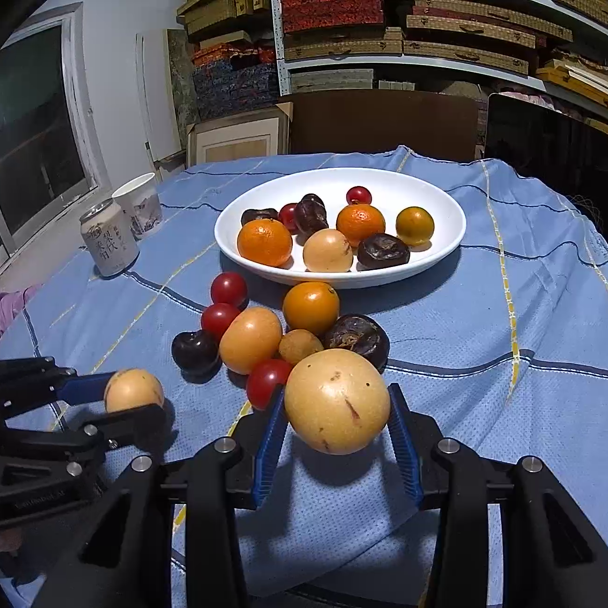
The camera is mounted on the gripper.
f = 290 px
In the camera's frame, what displacement brings the drink can at (x=106, y=228) to where the white plate at (x=395, y=192) is? Give left/right, up/down and forward/back. (Unit: centimetres) Positive means left and up and forward.
[-34.9, +5.4, +9.2]
Is the pale yellow round fruit at (x=337, y=404) narrower than a width of 2 centimetres?
Nope.
Should the paper cup be moved right or left so that it lands in the horizontal middle of the photo?
right
is the white plate at (x=395, y=192) farther from the camera than the plain yellow fruit at (x=251, y=340) or closer? one word please
farther
The gripper's maximum opening is 3 centimetres. Is the plain yellow fruit at (x=251, y=340) too wide to go between the fingers?
Yep.
In terms of the image's left and right, which way does the paper cup go to reach the plain yellow fruit at (x=251, y=340)?
right
